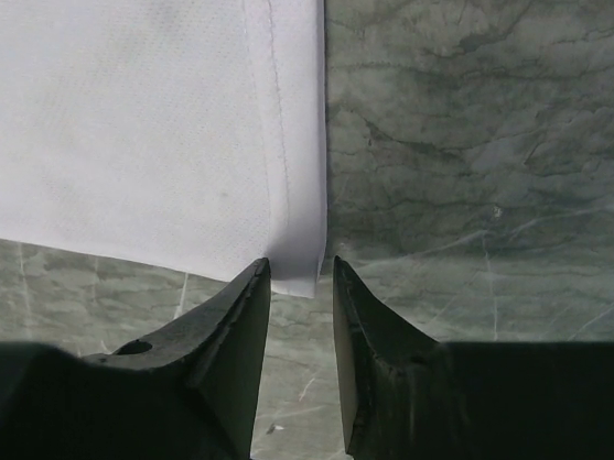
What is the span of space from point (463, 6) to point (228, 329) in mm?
86

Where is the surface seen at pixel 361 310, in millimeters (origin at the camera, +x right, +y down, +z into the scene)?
(12, 18, 98)

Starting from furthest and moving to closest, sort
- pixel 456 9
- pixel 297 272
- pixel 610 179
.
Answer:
pixel 297 272, pixel 610 179, pixel 456 9

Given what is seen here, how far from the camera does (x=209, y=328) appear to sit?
0.289ft

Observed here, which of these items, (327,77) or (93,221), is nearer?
(327,77)

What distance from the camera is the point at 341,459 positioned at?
30.2cm

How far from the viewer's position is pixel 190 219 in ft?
0.522

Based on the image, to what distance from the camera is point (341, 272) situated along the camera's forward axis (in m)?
0.129

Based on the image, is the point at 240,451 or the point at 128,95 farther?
the point at 128,95

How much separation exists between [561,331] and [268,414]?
7.03 inches

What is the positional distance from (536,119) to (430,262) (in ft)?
0.197

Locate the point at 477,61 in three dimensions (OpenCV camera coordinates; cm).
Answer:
(4.0, -4.0, 10.0)

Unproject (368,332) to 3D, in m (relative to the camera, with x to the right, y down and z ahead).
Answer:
(0.012, 0.020, 0.085)

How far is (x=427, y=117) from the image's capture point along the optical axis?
4.44 inches

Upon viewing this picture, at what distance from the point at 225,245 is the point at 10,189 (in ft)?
0.285

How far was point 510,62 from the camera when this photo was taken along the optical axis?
0.324 feet

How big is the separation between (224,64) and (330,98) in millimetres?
29

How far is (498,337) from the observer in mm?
172

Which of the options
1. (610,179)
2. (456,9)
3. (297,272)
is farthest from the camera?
(297,272)

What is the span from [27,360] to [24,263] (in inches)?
8.02

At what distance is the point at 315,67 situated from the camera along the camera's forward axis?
0.109m

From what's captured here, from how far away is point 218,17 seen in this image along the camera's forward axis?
10.5 cm

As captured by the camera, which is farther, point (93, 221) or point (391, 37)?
point (93, 221)
